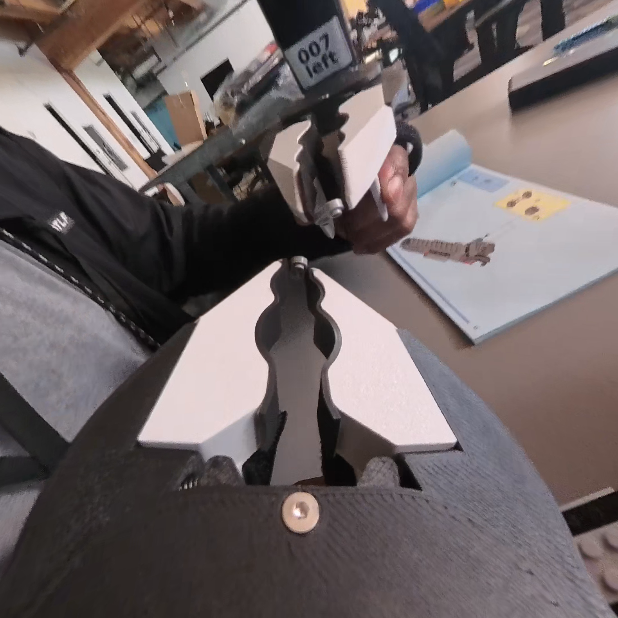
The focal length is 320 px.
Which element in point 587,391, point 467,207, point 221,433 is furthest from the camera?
point 467,207

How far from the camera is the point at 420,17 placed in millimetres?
1964

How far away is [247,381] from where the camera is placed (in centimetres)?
7.8

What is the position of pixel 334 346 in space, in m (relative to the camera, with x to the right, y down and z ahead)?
(0.007, 0.011, 0.094)

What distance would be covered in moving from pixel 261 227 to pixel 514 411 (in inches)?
10.23

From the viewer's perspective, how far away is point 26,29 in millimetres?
4183

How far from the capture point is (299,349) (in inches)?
10.93

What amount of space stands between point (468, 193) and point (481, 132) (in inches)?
5.23

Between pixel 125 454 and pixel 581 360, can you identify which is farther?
pixel 581 360

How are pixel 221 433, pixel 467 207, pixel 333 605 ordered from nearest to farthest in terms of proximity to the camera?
pixel 333 605 < pixel 221 433 < pixel 467 207

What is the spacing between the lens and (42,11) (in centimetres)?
382.2

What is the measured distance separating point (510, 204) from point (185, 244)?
329 mm

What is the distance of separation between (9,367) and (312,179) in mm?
226

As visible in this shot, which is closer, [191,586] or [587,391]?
[191,586]

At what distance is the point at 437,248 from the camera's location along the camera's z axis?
0.271 meters

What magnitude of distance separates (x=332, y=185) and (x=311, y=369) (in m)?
0.139

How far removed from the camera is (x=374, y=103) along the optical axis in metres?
0.153

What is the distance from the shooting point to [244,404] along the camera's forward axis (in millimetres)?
73

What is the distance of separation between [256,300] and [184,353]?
0.100ft

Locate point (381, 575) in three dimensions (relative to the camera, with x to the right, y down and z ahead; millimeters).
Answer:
(10, 37, 46)

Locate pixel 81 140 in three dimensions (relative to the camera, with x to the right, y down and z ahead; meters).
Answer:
(-3.511, -2.617, 4.669)

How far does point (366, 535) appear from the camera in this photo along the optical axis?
5.0cm
